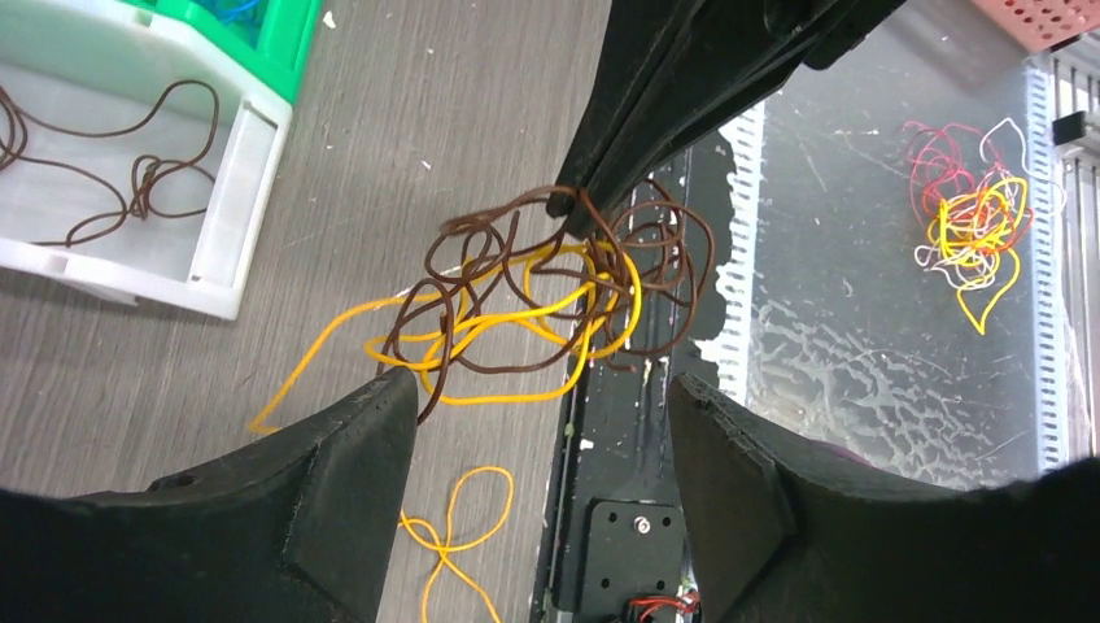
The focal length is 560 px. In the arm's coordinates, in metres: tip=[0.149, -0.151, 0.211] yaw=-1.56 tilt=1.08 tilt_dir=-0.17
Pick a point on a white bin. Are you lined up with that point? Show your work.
White bin: pixel (94, 52)
Spot straight below the gripper: (438, 399)
Error right in the picture ≈ -0.172 m
Error up in the picture ≈ 0.158 m
Picture right, in the arm's axes = (cos(yaw), sin(yaw)) = (cos(-1.56), sin(-1.56)) = (0.011, -1.000)
Picture up, in the arm's axes = (-sin(yaw), cos(yaw)) = (1.000, 0.011)
Move = error right * picture right + error up * picture up = -0.172 * (0.011, -1.000) + 0.158 * (1.000, 0.011) = (0.156, 0.174) m
Goal = tip + move = (0.149, -0.151) + (0.156, 0.174) = (0.305, 0.023) m
Length of the move = sqrt(0.156^2 + 0.174^2) = 0.234 m
Lined up (within 0.02 m)? 0.234 >= 0.02, so no
